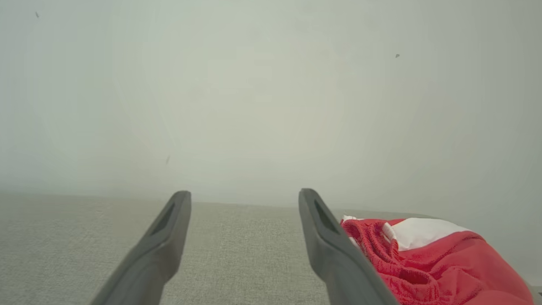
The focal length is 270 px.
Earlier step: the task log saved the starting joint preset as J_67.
What is the depth value of the garment at pixel 453,280?
21.9 centimeters
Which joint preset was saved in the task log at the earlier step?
The saved starting joint preset was J_67.
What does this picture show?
It shows two gripper fingers over a plain grey surface, with a bunched-up red and white piece of fabric on the right.
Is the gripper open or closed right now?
It is open.
Can you estimate how far the garment at pixel 453,280 is from the point at 276,151?
34.1 centimeters
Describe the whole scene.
Two dark gripper fingers reach in from the bottom of the view over a greyish surface. A crumpled red fabric item with a white part lies at the lower right. Behind it is a pale, mostly blank background with a few small dark marks.
